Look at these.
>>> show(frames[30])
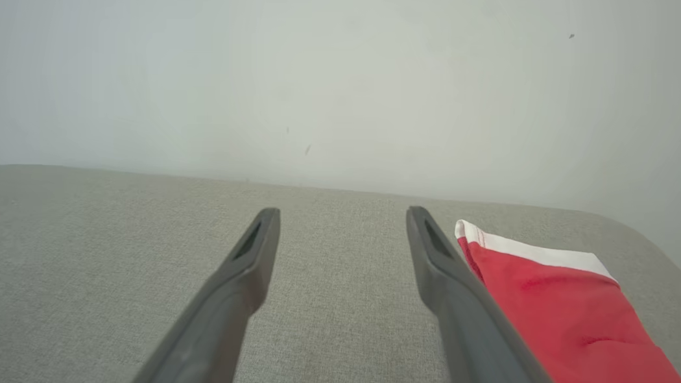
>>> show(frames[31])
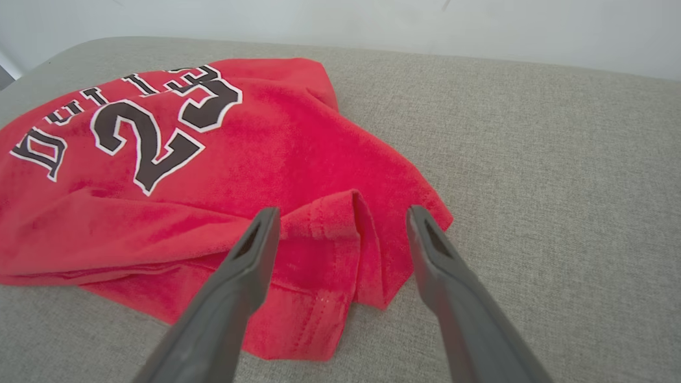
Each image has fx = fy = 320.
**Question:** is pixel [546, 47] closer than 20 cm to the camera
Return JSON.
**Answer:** {"result": false}

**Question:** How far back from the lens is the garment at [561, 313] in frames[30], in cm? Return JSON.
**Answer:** {"result_cm": 20.7}

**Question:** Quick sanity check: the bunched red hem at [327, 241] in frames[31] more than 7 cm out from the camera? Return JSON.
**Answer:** {"result": true}

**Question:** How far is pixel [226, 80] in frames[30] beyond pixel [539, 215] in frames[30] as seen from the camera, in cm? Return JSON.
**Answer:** {"result_cm": 9.6}

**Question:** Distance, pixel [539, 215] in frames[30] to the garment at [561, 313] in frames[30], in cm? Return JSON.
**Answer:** {"result_cm": 23.4}

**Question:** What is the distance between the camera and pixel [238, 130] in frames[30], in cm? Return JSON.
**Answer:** {"result_cm": 54.3}

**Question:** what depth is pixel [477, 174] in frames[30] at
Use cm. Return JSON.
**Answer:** {"result_cm": 52.9}

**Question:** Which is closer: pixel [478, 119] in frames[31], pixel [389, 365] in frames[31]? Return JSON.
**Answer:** {"result": "pixel [389, 365] in frames[31]"}

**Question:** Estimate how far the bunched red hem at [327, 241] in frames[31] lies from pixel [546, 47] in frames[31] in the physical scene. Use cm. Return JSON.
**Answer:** {"result_cm": 40.6}

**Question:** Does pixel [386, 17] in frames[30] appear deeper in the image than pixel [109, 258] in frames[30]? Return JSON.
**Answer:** {"result": true}

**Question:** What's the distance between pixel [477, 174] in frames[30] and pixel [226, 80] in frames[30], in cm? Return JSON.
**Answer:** {"result_cm": 43.9}

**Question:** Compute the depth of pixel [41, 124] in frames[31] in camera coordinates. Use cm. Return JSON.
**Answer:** {"result_cm": 21.9}

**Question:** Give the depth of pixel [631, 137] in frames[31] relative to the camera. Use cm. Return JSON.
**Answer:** {"result_cm": 20.4}

